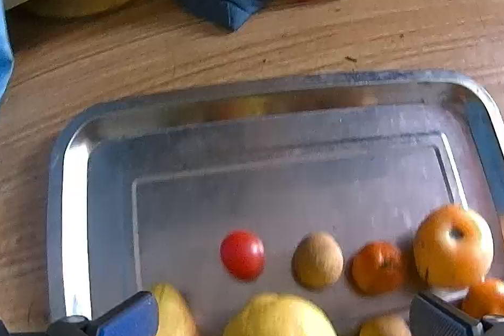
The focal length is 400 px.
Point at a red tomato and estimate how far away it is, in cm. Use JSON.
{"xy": [242, 254], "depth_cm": 20.7}
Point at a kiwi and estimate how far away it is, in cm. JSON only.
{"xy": [317, 261], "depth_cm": 20.7}
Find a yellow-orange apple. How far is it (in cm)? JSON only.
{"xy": [453, 246], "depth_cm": 19.5}
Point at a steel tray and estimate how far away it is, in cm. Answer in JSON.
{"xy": [104, 150], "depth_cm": 23.8}
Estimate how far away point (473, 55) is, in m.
0.28
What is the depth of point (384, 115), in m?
0.26
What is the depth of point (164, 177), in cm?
23.6
